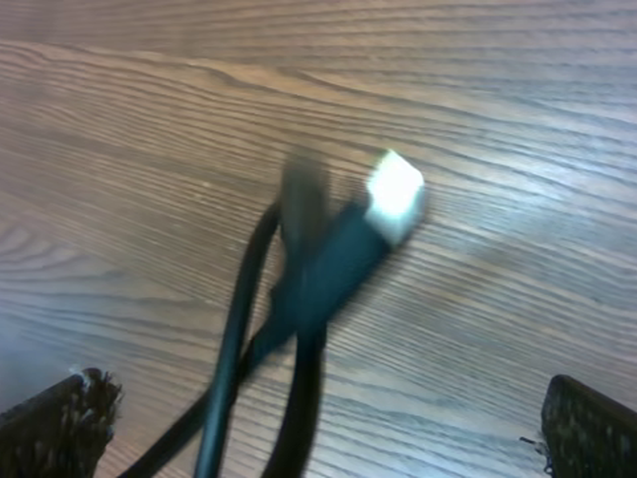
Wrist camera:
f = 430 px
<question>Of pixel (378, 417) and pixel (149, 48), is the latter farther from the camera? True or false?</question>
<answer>True</answer>
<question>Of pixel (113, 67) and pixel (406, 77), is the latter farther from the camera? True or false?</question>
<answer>False</answer>
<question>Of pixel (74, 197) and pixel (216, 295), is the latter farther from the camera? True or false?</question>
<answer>False</answer>
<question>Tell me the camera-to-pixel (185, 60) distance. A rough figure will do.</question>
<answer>12 inches</answer>
